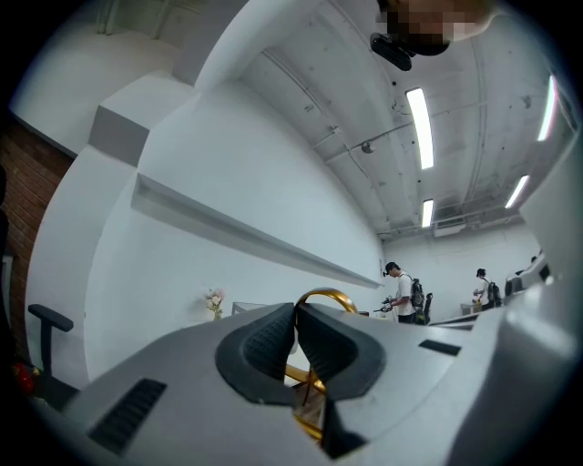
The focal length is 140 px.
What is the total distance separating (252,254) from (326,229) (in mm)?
994

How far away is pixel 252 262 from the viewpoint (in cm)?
106.1

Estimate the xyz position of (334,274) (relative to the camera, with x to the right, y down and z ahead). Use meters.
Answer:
(0.637, 0.640, 1.955)

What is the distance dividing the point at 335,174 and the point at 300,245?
1.847 m

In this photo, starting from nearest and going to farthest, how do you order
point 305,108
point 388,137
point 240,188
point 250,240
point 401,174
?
1. point 240,188
2. point 250,240
3. point 305,108
4. point 388,137
5. point 401,174

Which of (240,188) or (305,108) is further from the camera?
(305,108)

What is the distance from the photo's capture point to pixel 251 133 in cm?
111.5

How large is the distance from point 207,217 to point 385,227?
4522 millimetres

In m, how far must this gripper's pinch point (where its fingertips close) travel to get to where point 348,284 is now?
2.511

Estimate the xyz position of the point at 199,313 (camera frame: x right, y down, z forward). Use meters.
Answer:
(-0.584, 0.514, 0.687)

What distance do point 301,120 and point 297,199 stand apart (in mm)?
1265

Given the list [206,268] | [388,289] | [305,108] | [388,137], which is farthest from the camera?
[388,289]

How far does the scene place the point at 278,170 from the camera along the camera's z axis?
1.275 metres

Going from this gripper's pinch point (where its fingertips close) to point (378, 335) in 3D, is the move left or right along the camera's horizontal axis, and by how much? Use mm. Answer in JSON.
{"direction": "right", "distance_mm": 37}

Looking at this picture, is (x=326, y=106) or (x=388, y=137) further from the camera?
(x=388, y=137)

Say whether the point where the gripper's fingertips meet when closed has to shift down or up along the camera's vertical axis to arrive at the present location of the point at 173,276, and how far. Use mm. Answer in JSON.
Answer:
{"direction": "down", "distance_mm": 211}

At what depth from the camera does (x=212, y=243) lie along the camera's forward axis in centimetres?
86.9

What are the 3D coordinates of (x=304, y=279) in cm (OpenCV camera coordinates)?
(13.7, 53.0, 145.7)

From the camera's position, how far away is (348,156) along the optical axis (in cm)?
201.6

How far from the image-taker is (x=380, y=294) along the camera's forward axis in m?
3.861

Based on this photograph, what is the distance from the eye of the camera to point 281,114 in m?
1.569

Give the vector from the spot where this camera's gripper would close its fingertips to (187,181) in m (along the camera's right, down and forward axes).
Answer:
(-0.628, -0.351, 0.556)

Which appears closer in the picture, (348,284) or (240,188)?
(240,188)

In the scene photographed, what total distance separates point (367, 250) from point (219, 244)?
9.859ft

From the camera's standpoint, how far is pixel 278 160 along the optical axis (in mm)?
1311

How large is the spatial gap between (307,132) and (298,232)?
158.1 cm

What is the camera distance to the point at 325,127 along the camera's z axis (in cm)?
165.0
